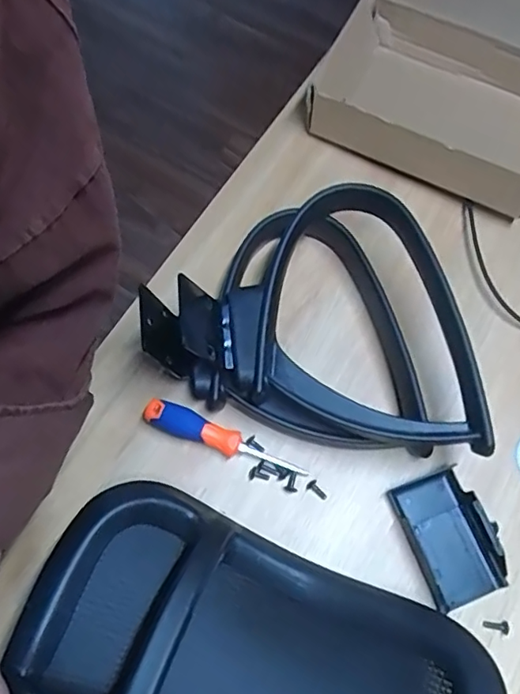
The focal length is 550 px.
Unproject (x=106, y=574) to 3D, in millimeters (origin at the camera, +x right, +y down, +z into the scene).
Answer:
(-146, 215, 525)

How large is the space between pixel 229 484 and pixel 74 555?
0.587ft

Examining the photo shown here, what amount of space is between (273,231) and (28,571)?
452 millimetres

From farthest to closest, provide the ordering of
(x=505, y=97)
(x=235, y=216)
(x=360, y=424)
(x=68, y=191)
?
(x=505, y=97), (x=235, y=216), (x=360, y=424), (x=68, y=191)

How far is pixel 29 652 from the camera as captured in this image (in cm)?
43.6

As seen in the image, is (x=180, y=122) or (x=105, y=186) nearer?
(x=105, y=186)

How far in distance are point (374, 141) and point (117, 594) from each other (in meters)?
0.615

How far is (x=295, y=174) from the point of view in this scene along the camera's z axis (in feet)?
2.263

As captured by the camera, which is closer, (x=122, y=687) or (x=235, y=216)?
(x=122, y=687)

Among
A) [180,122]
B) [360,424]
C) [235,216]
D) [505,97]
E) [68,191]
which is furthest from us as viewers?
[180,122]

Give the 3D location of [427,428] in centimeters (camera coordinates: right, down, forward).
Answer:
(16.6, 8.1, 55.0)

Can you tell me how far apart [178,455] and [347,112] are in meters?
0.482

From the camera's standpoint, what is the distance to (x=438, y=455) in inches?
23.72

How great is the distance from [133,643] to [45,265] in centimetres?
36.8

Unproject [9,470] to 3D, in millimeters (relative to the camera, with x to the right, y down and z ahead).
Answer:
(-157, 77, 347)

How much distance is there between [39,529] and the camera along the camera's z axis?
0.571m

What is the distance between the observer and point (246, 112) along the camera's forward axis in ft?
5.659

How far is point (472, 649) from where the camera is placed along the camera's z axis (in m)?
0.455

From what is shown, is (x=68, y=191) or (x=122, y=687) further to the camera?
(x=122, y=687)

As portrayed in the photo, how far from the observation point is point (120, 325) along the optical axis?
2.139 feet

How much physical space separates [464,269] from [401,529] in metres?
0.333

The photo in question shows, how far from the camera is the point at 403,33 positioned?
0.821 metres

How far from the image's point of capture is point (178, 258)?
764 mm
